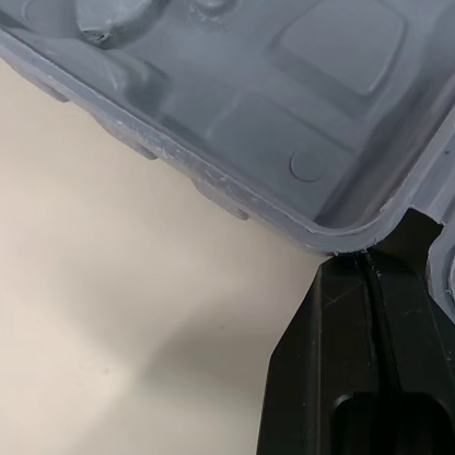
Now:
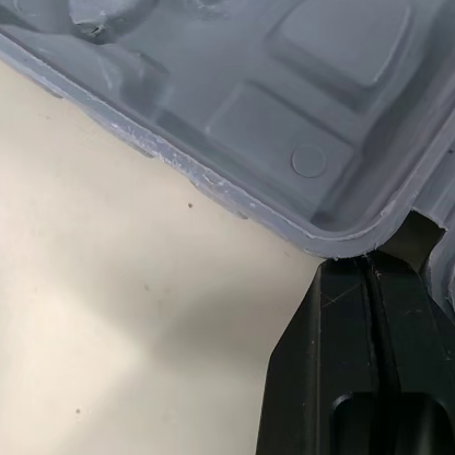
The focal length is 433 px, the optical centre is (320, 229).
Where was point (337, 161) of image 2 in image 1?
moved
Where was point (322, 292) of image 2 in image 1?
on the gripper
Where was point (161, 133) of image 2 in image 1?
moved
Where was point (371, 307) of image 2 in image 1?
on the gripper
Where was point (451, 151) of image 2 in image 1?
moved
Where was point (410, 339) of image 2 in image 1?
on the gripper
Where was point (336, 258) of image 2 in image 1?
on the gripper
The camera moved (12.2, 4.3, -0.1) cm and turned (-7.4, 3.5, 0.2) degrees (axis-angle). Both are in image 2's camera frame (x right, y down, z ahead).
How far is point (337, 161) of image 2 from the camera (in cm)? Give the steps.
Match in image 1: it moved, so can't triangulate
Estimated depth ~ 10.0 cm
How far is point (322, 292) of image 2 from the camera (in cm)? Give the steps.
Match in image 1: it moves with the camera, so can't triangulate
Estimated depth ~ 7.6 cm
